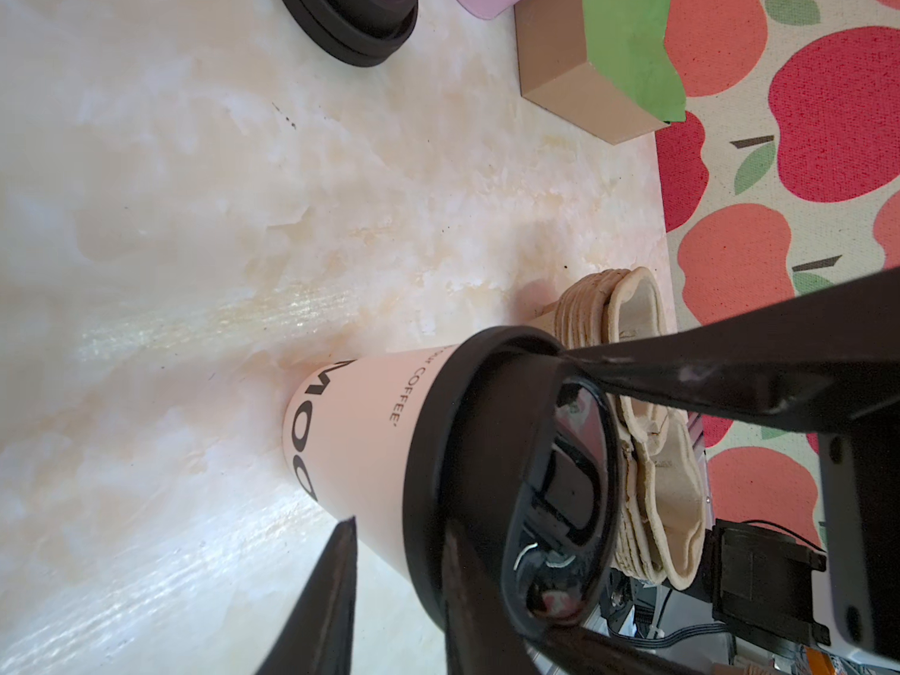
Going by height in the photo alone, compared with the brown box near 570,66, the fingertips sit lower.
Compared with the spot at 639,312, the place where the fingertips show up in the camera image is lower.
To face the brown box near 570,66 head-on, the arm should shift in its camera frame up.
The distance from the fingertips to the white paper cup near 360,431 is 1.6 in.
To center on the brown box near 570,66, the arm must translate right.
